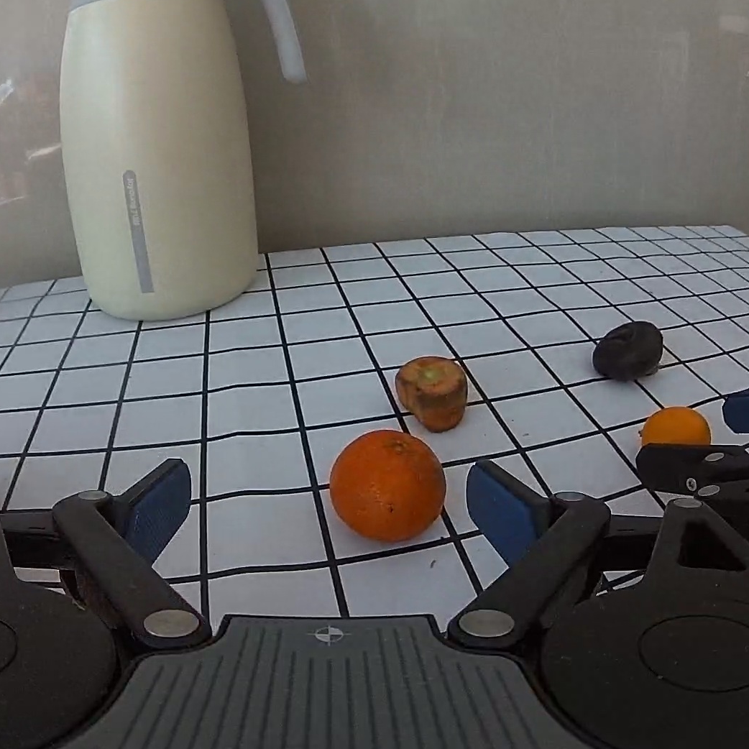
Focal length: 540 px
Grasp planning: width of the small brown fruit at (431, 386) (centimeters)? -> Roughly 3.6 centimeters.
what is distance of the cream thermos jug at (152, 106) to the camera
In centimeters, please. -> It's 28.4 centimeters away.
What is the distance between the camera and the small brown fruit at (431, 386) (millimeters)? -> The depth is 239 millimeters.
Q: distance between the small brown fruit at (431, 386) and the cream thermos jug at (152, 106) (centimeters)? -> Estimated: 22.2 centimeters.
